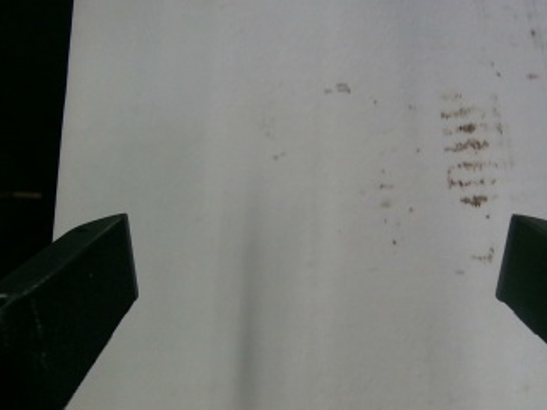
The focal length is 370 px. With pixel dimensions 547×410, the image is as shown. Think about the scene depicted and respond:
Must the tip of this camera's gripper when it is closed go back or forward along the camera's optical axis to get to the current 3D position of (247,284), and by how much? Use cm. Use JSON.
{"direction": "forward", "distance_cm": 9.0}

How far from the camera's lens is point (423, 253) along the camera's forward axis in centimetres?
21.0

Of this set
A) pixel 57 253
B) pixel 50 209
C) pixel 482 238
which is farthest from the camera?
pixel 50 209

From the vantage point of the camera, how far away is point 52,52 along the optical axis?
1.016 feet

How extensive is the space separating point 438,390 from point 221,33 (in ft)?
0.788

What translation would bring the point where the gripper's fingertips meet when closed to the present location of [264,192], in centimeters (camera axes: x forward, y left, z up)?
(10.0, 1.6, 1.4)

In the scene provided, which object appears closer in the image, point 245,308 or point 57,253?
point 57,253

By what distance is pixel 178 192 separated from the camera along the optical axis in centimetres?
21.0

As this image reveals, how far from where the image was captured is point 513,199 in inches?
8.63

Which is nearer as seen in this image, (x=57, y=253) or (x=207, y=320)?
(x=57, y=253)

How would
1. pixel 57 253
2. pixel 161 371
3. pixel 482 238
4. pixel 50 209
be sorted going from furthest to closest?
pixel 50 209
pixel 482 238
pixel 161 371
pixel 57 253

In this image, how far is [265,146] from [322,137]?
34 mm

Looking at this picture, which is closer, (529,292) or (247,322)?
(529,292)

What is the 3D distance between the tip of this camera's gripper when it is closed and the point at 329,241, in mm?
100

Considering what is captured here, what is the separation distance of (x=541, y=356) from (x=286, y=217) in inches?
6.38

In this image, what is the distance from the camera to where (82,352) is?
0.073 metres

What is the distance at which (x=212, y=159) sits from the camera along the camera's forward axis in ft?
0.701

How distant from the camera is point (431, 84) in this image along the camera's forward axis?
0.752 ft

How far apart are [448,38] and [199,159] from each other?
6.97 inches

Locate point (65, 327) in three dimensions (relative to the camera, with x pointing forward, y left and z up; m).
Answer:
(0.068, 0.038, -0.022)

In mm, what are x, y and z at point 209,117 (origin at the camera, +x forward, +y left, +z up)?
(218, 37, 52)

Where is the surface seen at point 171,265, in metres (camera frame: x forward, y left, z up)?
(0.202, 0.055, -0.033)

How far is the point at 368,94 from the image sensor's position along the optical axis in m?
0.226

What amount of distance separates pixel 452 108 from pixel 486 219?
71 millimetres

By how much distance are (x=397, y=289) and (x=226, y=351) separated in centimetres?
9.9

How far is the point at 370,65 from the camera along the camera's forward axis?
0.753 feet

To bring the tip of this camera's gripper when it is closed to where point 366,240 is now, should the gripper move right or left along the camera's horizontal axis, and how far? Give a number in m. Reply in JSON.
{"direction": "right", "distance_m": 0.042}
